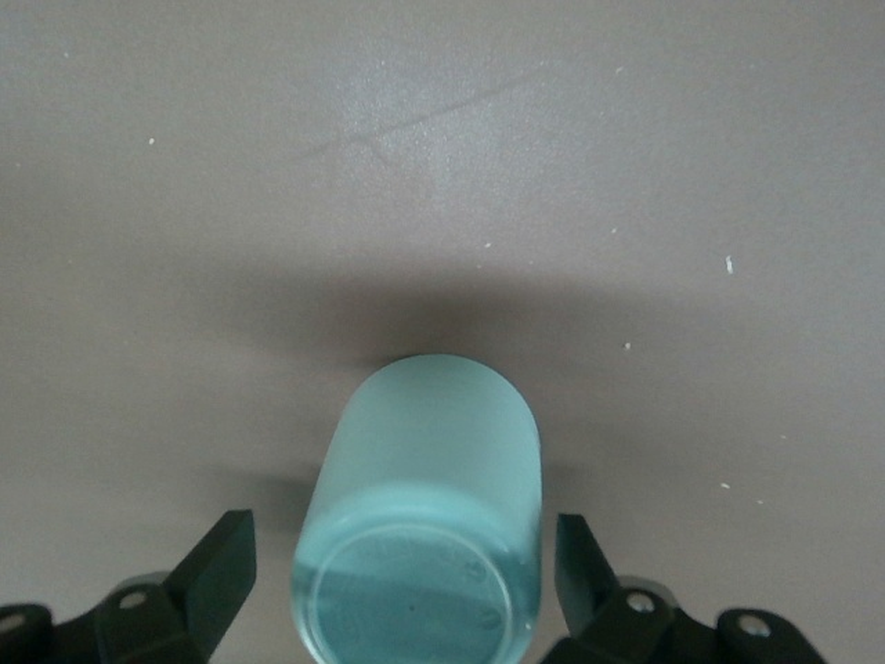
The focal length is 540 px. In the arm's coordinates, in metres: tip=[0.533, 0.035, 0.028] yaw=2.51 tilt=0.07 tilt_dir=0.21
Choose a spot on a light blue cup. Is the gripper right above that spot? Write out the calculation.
Light blue cup: at (416, 570)
Where the gripper would land: (410, 529)
Gap right in the image: about 0.007 m
Gap up in the image: about 0.019 m (measured in the arm's xy plane; from this camera angle, the point appears below the landing spot)
Image right, in the arm's axes = (cos(yaw), sin(yaw)) = (cos(2.51), sin(2.51)) = (-0.807, 0.590)
Image up, in the arm's axes = (-sin(yaw), cos(yaw)) = (-0.590, -0.807)
Move = gap right * image right + gap up * image up = 0.007 * (-0.807, 0.590) + 0.019 * (-0.590, -0.807) = (-0.017, -0.011) m
Target = tip + move = (0.533, 0.035) + (-0.017, -0.011) = (0.516, 0.024) m
Length of the move = sqrt((-0.017)^2 + (-0.011)^2) = 0.02025 m
Lined up (within 0.02 m)? 0.02025 >= 0.02, so no
